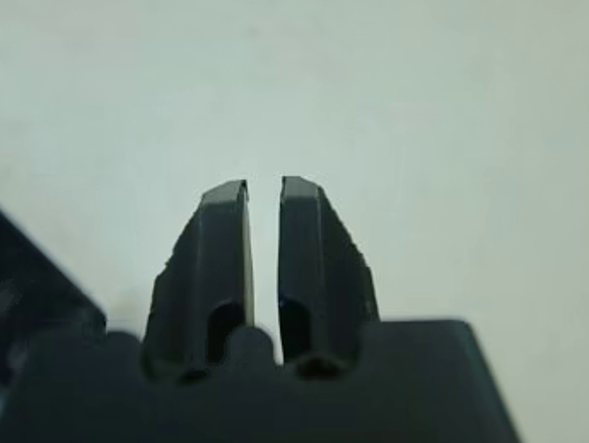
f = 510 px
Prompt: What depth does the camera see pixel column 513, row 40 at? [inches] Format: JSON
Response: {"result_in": 12.7}

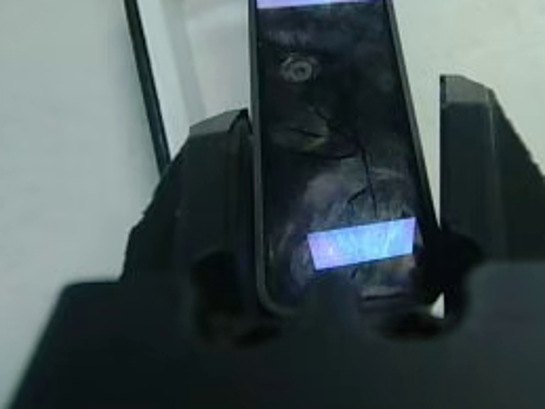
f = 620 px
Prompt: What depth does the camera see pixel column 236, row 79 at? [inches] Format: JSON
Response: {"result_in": 7.2}

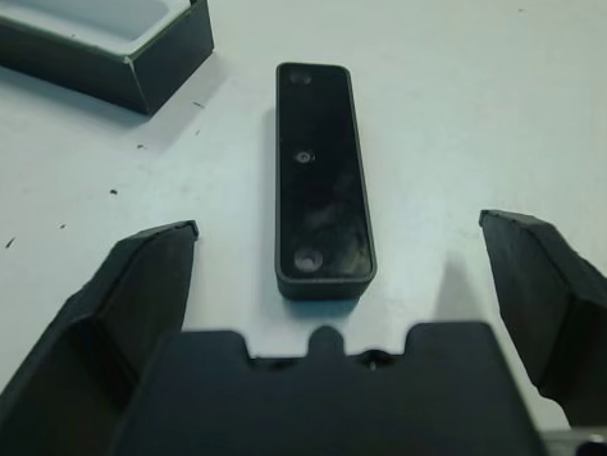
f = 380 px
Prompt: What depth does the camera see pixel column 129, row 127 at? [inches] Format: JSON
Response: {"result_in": 5.8}

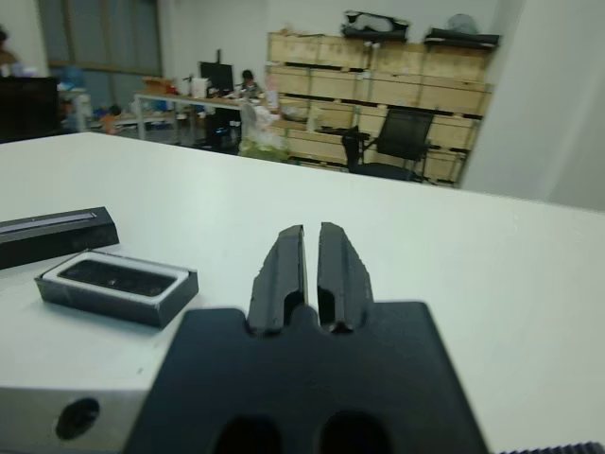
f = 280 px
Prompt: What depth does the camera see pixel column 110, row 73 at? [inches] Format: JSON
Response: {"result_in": 148.2}

